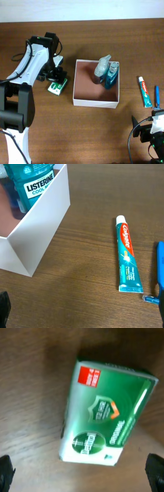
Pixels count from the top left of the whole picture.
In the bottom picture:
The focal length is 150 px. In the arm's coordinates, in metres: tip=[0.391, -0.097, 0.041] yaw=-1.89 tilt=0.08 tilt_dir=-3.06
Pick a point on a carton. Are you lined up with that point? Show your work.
Carton: at (106, 414)
Going straight down, the gripper lands at: (79, 438)
Offset right in the image ≈ 0.019 m
Offset up in the image ≈ 0.022 m
Image right, in the arm's axes = (cos(yaw), sin(yaw)) = (cos(-1.89), sin(-1.89)) = (-0.314, -0.949)
Image up, in the arm's axes = (-sin(yaw), cos(yaw)) = (0.949, -0.314)
Move = offset right · image right + offset up · image up = 0.019 · (-0.314, -0.949) + 0.022 · (0.949, -0.314) = (0.015, -0.025) m
Goal = tip + move = (0.391, -0.097) + (0.015, -0.025) = (0.406, -0.122) m
Length of the move = √(0.015² + (-0.025)²) = 0.029 m
Lined up (within 0.02 m)? 0.029 ≥ 0.02, so no
